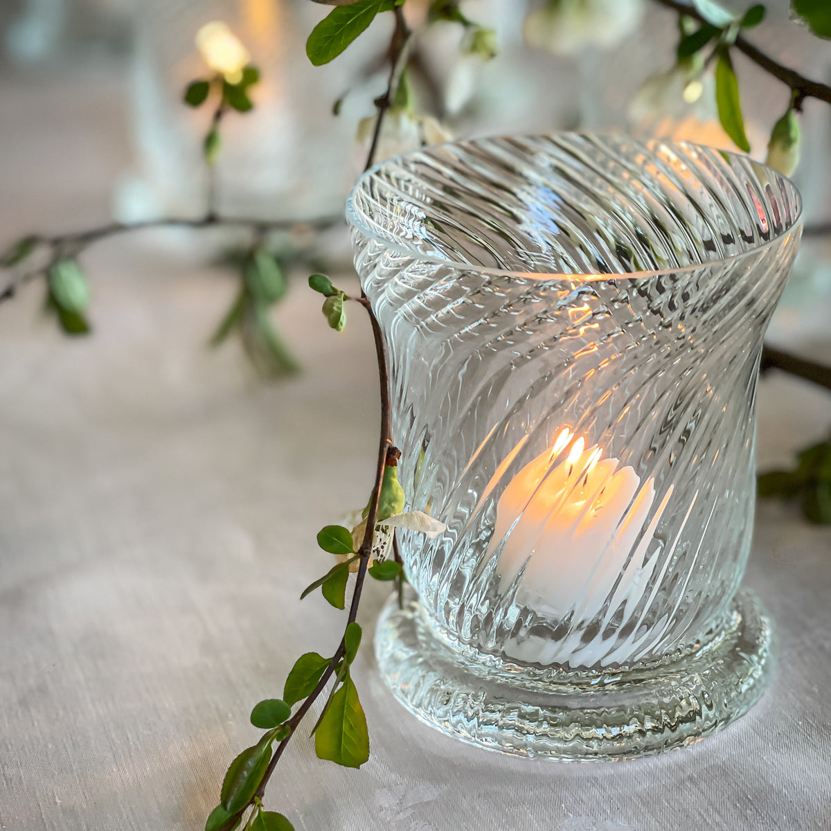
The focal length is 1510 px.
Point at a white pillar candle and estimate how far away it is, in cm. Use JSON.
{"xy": [569, 528], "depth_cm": 31.5}
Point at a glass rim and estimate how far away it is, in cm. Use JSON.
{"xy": [557, 277], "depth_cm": 28.6}
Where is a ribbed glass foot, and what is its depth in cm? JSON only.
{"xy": [575, 695], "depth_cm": 32.7}
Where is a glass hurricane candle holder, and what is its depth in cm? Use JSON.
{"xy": [577, 433], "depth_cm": 31.0}
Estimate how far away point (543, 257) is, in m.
0.368
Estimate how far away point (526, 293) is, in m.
0.289
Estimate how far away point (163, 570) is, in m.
0.390
